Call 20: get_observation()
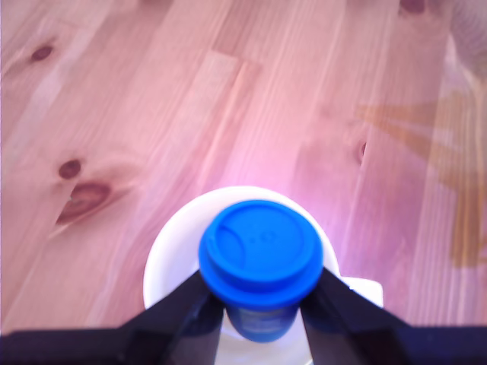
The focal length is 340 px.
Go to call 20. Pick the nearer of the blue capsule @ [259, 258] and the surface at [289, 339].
the blue capsule @ [259, 258]
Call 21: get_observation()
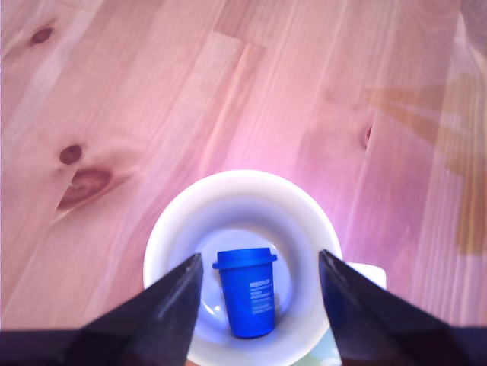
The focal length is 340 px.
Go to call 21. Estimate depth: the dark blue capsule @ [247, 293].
0.178 meters
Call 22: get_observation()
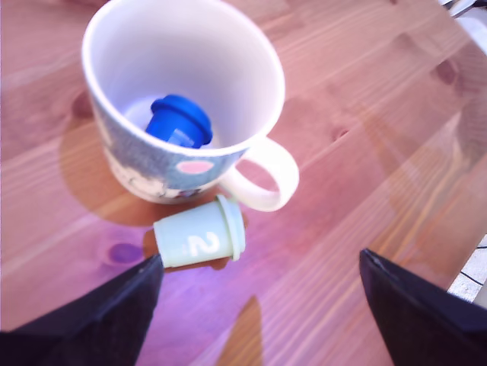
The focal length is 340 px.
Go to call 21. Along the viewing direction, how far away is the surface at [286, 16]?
0.280 meters
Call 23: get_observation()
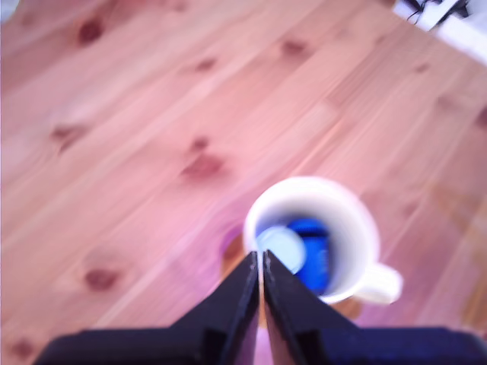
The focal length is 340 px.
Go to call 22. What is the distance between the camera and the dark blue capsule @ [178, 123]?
0.175 meters
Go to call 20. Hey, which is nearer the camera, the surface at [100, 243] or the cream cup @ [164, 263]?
the cream cup @ [164, 263]
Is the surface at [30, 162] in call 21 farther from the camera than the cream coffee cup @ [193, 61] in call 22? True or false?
true
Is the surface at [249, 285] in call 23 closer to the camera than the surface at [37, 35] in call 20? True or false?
true
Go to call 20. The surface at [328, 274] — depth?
0.105 meters
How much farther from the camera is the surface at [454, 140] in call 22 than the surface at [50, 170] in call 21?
0.072 meters
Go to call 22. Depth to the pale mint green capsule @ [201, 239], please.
0.172 meters
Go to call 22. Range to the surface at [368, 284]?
0.118 meters
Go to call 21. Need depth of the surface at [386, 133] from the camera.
0.252 meters
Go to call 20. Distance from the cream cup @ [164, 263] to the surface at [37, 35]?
0.238 meters
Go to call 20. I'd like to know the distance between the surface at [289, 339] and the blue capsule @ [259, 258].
0.083 meters
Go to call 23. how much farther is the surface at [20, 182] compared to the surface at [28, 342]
0.055 meters
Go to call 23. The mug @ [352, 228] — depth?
0.241 meters
